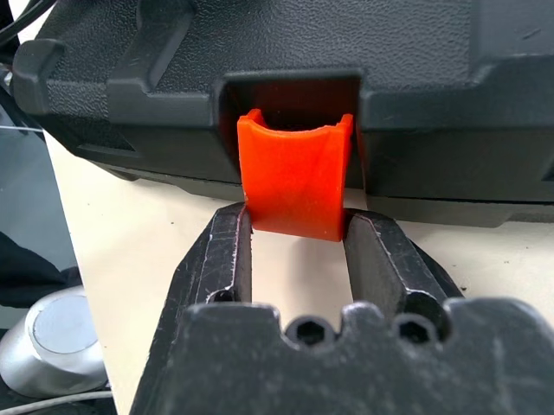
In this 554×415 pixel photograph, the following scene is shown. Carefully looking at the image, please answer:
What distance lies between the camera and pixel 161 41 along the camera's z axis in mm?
100

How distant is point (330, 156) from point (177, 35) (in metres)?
0.06

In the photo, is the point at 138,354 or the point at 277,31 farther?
the point at 138,354

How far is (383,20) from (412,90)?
0.065 ft

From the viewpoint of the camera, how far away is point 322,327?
0.05m

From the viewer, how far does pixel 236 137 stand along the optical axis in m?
0.09

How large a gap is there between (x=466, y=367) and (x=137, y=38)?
4.57 inches

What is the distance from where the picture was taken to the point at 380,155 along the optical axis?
0.262 ft

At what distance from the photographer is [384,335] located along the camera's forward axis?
0.05 meters

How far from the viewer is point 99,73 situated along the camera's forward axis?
0.11 metres

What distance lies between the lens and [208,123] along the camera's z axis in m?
0.09

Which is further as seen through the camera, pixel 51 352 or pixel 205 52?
pixel 51 352

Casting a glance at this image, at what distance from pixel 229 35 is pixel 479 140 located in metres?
0.07

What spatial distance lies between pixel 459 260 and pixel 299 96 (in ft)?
0.24

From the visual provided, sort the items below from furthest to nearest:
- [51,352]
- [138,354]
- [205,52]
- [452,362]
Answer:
[51,352] > [138,354] > [205,52] > [452,362]

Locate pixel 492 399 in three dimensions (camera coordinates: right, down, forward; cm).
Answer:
(2.5, 2.3, 3.9)

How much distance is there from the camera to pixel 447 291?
0.07m

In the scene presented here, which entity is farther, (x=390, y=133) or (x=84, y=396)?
(x=84, y=396)

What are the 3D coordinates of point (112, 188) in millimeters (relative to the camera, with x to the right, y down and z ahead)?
(-81, -7, 172)

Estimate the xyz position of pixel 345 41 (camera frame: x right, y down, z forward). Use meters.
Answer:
(0.016, -0.037, 0.078)

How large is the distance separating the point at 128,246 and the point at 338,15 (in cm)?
12.5

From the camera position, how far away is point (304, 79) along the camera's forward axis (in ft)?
0.26

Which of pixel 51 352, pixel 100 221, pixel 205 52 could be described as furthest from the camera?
pixel 51 352
